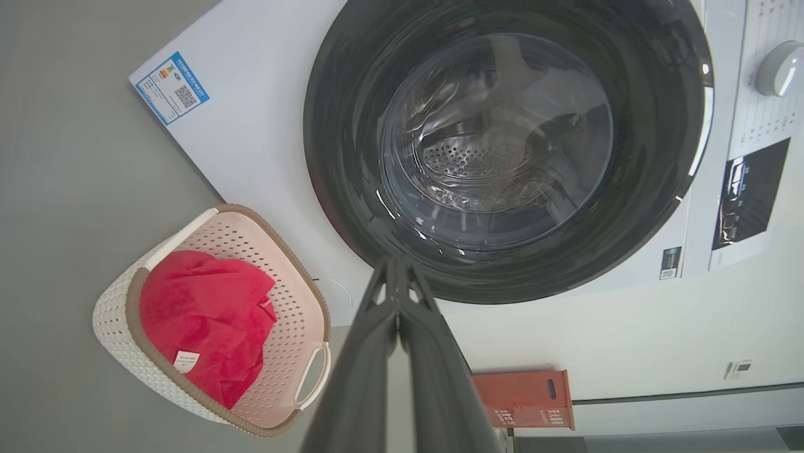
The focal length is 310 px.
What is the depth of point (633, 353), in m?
1.374
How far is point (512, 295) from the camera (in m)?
0.499
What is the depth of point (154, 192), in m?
0.467
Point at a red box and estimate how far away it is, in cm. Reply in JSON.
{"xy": [524, 399], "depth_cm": 149.3}
